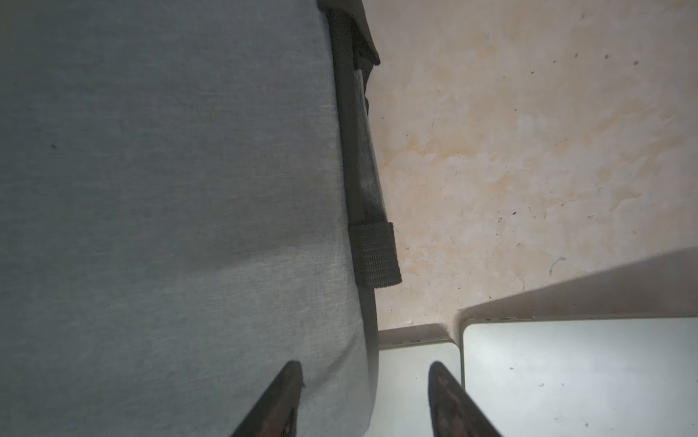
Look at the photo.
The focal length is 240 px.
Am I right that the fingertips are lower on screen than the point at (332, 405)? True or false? False.
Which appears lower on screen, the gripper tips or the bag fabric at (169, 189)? In the picture, the gripper tips appear lower than the bag fabric at (169, 189).
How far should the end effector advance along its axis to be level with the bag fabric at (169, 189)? Projected onto the approach axis, the distance from the fingertips to the bag fabric at (169, 189) comes to 4.3 centimetres.
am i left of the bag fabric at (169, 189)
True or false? False
